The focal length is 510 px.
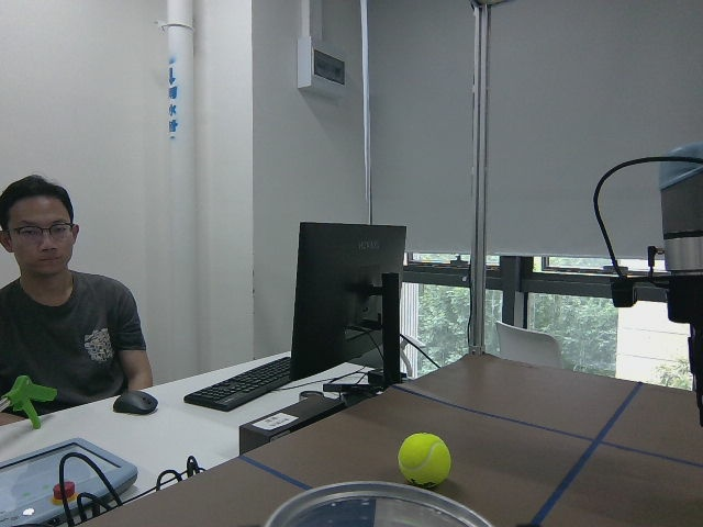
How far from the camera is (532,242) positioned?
250.9cm

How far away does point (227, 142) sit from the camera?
2.424m

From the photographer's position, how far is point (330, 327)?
3.630ft

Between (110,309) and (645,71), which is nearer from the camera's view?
(110,309)

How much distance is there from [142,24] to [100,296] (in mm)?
1726

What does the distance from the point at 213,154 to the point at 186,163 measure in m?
0.145

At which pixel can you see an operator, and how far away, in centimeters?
[60,317], 140.6 centimeters

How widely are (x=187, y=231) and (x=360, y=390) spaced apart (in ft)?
5.347

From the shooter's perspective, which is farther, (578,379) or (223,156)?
(223,156)

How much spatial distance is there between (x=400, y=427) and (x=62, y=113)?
7.314ft

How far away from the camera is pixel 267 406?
4.063 feet

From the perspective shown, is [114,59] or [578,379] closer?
[578,379]

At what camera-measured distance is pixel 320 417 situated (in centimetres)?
101.9

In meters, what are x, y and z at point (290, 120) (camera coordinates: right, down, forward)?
(-0.303, -0.723, 2.531)

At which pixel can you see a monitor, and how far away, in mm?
(346,295), 1157 mm

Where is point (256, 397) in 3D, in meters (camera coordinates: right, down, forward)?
(-0.243, 0.338, 1.302)

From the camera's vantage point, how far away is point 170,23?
2441 millimetres

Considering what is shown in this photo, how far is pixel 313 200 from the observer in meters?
2.692

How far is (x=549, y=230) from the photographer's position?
2.456 meters
